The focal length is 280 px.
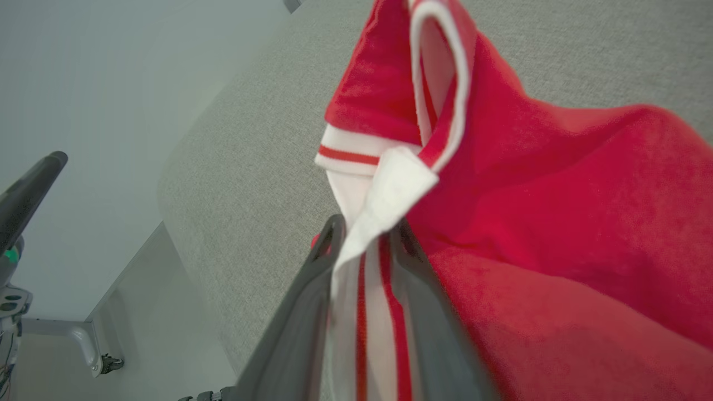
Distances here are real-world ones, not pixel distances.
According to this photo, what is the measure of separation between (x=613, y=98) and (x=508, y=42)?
0.093m

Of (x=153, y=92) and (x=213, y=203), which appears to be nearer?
(x=213, y=203)

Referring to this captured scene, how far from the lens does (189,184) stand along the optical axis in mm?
353

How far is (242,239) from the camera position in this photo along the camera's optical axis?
0.261m

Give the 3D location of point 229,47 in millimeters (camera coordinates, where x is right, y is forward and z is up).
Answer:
(-323, 687, 387)

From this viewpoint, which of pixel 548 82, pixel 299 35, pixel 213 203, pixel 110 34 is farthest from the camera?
pixel 110 34

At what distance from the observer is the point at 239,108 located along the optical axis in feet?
1.253

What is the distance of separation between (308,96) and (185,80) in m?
0.514

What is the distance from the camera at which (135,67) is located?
1.861 feet

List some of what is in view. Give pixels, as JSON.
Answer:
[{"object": "striped white cloth", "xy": [362, 311]}]

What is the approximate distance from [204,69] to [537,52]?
0.720 meters

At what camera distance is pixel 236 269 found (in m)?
0.250

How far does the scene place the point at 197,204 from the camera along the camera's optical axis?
1.064 ft

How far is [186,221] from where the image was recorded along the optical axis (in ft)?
1.057

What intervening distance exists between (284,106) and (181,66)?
489mm

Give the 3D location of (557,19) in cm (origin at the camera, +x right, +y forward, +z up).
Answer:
(15.8, 20.6, 14.1)

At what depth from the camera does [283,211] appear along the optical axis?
0.246 meters

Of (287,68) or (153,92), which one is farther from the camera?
(153,92)
